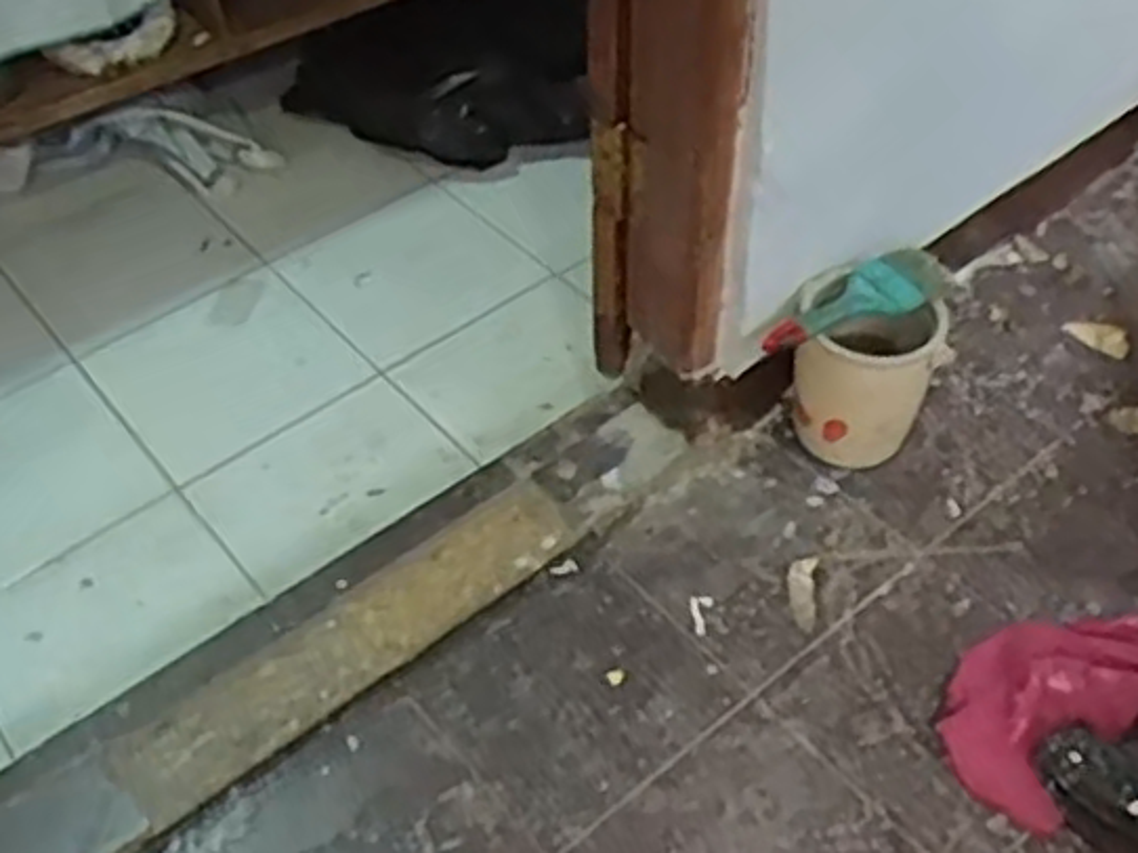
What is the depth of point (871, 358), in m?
1.246
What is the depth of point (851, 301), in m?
1.233
